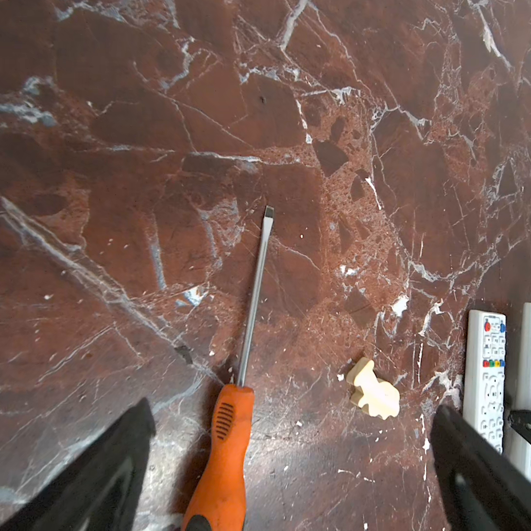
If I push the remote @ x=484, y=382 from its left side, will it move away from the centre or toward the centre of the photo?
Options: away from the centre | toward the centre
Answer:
away from the centre
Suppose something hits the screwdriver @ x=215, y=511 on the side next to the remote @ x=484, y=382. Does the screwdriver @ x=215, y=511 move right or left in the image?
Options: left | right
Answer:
left
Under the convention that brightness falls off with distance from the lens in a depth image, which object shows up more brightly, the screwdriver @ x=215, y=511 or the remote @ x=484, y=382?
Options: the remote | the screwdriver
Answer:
the screwdriver
